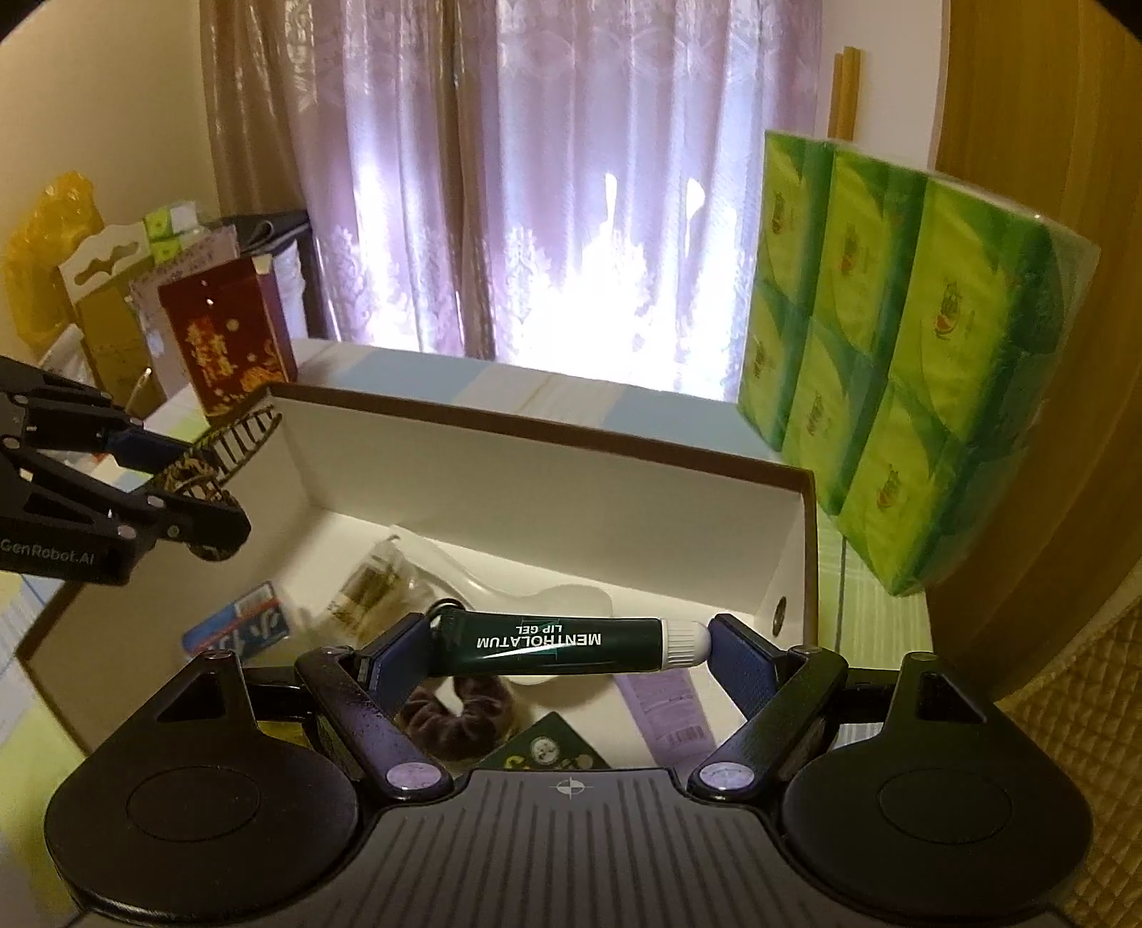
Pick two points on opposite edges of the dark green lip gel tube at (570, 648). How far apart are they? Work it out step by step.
Real size ≈ 1.5 cm
Edge pixels: (570, 617), (570, 674)
Apparent size = 674 - 617 = 57 px
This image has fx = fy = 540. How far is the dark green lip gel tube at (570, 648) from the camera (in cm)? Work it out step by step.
Depth = focal length * real size / apparent size = 540 * 1.5 / 57 = 14.2 cm
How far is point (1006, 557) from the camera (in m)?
0.480
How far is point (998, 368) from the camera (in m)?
0.202
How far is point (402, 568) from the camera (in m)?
0.311
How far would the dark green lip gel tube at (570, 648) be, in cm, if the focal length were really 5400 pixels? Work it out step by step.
Depth = focal length * real size / apparent size = 5400 * 1.5 / 57 = 142.1 cm
